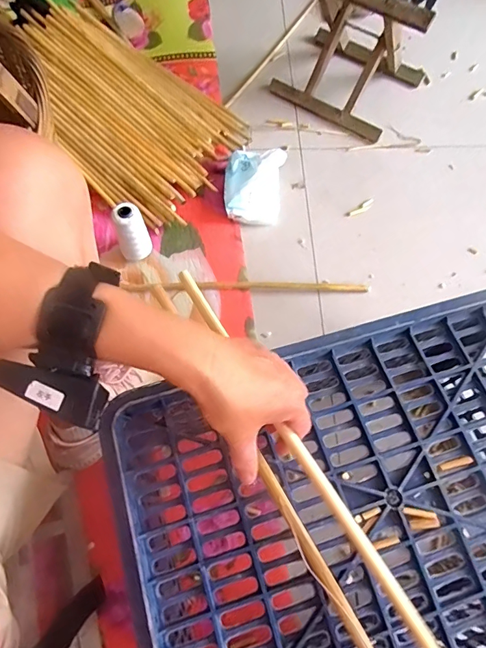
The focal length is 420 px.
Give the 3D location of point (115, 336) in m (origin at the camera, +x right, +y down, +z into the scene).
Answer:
(-0.079, 0.008, 0.263)

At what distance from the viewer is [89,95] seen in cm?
82.9

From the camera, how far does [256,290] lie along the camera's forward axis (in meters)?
0.762

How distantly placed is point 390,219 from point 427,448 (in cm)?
56.1

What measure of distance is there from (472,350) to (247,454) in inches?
11.24

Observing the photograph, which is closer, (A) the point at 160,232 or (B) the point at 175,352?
(B) the point at 175,352

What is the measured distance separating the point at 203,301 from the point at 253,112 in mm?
700

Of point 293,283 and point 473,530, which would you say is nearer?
point 473,530

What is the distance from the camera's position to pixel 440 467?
1.317 feet

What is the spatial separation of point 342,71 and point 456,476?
2.906 ft

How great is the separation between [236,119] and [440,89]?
49.3 centimetres

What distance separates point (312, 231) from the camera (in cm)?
83.3

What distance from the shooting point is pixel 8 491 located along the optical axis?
1.308ft

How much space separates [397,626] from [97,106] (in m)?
0.917

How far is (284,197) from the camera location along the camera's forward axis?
85.4cm

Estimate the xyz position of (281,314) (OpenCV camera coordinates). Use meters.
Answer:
(0.069, -0.017, 0.765)

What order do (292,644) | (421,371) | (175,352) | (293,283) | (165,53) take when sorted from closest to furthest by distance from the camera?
(175,352)
(292,644)
(421,371)
(293,283)
(165,53)

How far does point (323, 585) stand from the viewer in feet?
1.148

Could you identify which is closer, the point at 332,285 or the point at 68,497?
the point at 68,497

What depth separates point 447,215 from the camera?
33.52 inches

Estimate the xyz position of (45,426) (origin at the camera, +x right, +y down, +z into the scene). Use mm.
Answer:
(-259, 134, 557)

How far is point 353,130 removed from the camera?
0.923m

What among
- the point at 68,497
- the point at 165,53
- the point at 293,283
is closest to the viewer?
the point at 68,497
